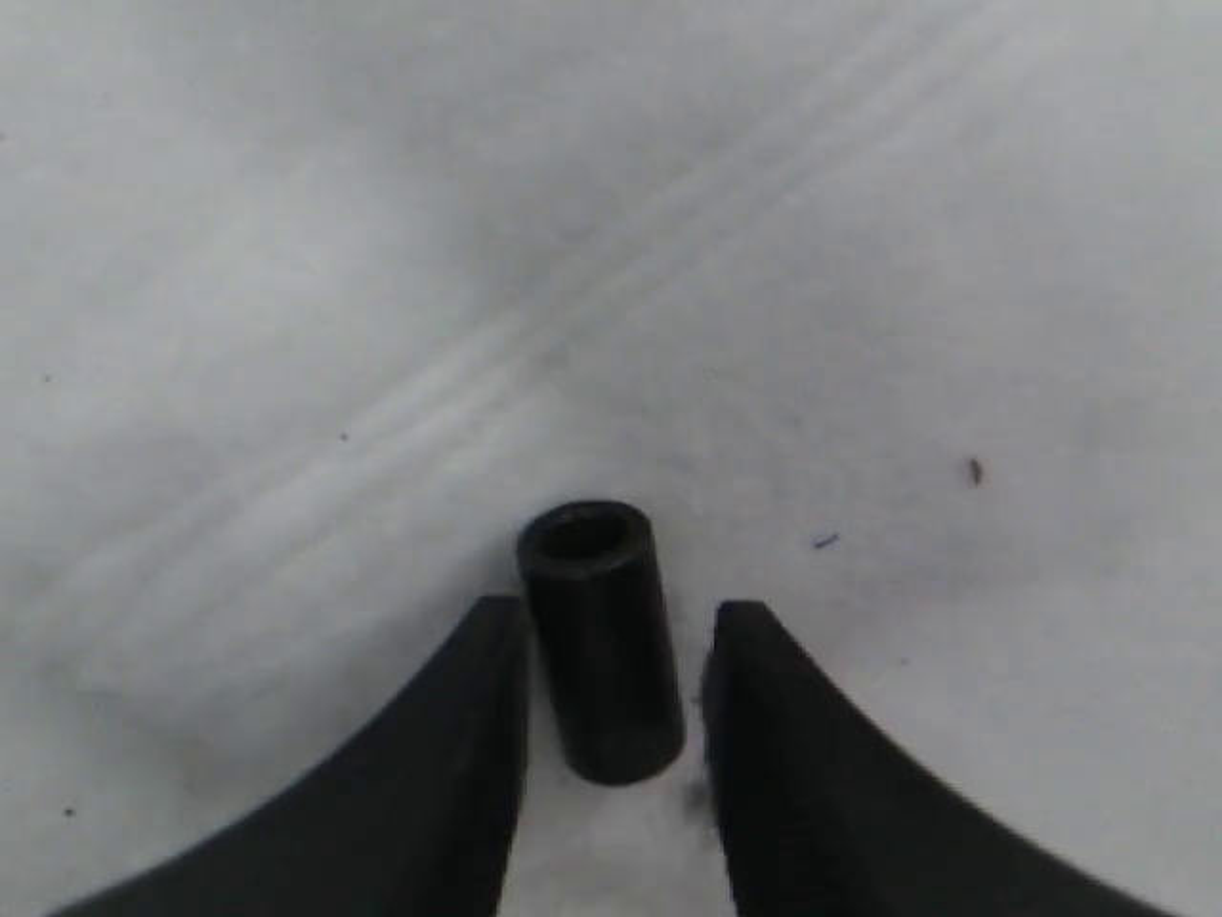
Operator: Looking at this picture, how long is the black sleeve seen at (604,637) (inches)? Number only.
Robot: 1.5
